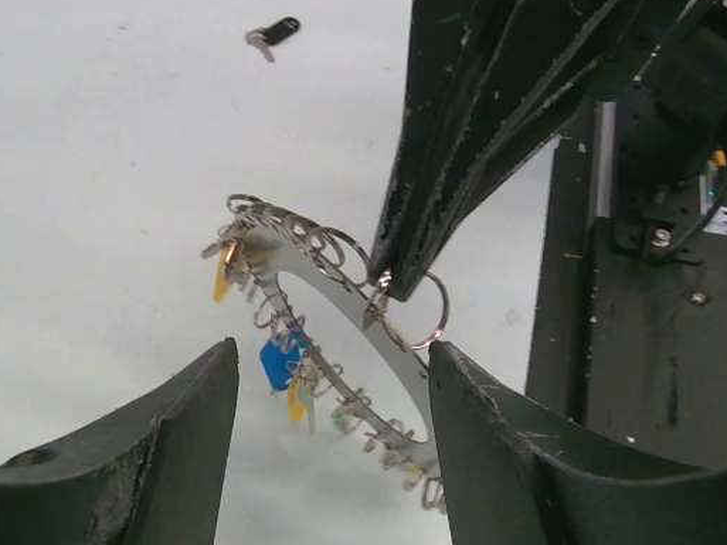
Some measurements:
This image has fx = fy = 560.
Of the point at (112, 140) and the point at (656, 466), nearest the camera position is the point at (656, 466).
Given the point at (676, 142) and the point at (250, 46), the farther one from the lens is the point at (250, 46).
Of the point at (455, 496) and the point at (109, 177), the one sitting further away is the point at (109, 177).
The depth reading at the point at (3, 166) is 497 mm.
